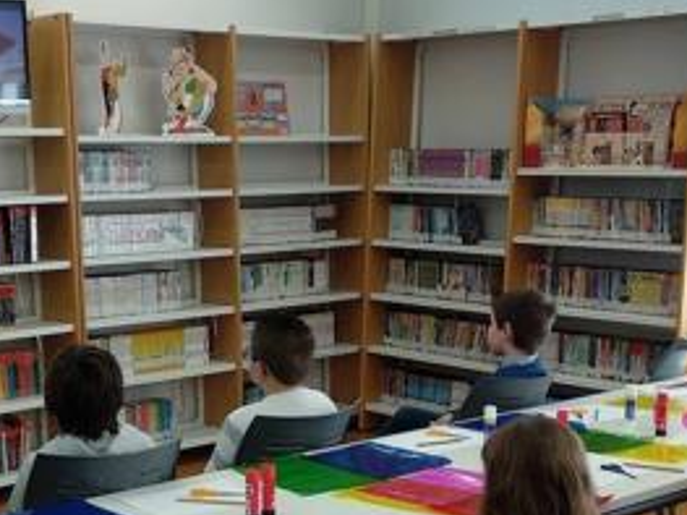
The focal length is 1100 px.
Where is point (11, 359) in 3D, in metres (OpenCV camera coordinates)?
(-1.65, 0.51, 5.37)

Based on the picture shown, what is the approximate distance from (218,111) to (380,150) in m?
1.16

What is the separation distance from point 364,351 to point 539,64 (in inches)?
78.9

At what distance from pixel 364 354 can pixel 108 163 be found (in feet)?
6.83

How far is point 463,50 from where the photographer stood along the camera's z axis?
6.70 m

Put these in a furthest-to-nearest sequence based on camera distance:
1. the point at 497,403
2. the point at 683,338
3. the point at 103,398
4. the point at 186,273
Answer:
1. the point at 186,273
2. the point at 683,338
3. the point at 497,403
4. the point at 103,398

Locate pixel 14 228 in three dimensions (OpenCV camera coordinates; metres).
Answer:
(-1.60, -0.14, 5.26)

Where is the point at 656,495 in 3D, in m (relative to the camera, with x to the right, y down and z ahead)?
(0.82, 0.62, 2.97)

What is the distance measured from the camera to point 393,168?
6737 mm

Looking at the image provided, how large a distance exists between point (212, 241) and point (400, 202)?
1.28 metres

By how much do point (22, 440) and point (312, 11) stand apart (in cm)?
324

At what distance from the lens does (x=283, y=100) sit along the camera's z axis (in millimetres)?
6695

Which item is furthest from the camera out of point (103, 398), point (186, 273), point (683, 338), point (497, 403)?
point (186, 273)

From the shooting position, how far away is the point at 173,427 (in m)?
6.10

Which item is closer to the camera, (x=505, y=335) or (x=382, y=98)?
(x=505, y=335)

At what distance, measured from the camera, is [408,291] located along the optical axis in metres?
6.72

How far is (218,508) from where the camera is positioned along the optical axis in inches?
106

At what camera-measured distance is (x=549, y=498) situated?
84.7 inches

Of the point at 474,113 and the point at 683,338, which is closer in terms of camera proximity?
the point at 683,338

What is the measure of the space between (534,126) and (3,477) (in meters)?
3.28

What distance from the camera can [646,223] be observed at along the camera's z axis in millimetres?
5603

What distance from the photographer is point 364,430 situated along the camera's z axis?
6.89m

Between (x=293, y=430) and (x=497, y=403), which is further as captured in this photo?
(x=497, y=403)
